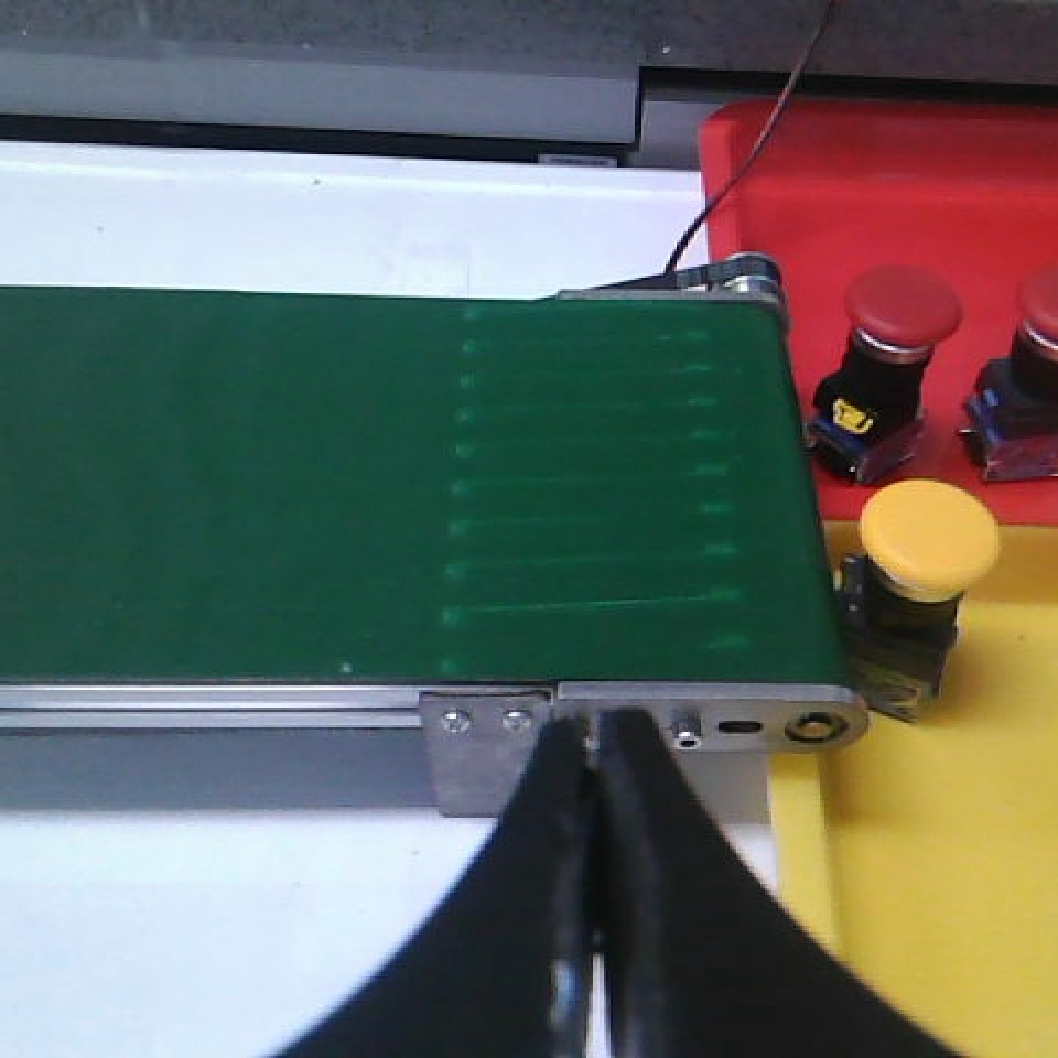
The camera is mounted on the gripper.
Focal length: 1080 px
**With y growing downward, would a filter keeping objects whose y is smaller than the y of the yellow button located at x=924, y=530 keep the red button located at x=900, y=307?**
yes

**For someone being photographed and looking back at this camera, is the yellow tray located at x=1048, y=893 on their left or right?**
left

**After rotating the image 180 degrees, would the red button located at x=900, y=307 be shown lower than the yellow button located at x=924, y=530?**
yes

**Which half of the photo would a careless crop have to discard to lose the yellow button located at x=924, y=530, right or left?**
right

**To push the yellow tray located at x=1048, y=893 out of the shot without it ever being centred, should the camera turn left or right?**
left

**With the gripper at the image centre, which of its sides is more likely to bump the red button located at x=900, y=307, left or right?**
right

